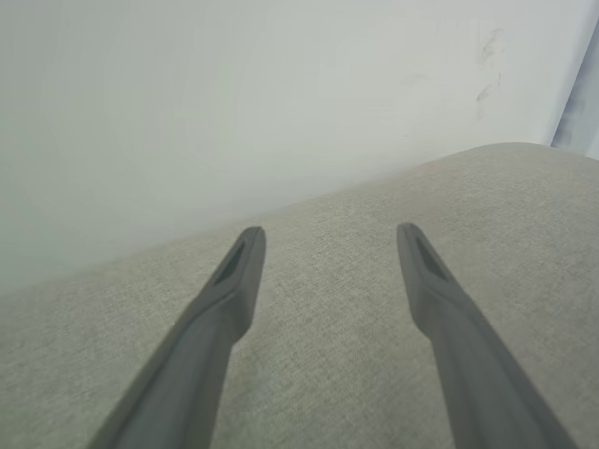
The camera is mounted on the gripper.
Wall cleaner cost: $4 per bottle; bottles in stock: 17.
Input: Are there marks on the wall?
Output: Yes, near the upper right.
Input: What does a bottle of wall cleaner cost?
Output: $4 per bottle
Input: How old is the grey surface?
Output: I can't tell its age from the photo.
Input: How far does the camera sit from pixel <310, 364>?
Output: 15.1 centimetres
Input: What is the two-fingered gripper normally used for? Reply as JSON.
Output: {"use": "grasping and holding objects"}
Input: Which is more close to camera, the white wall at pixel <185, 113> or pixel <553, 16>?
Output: the white wall at pixel <185, 113>
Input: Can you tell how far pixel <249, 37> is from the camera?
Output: 35.4 centimetres
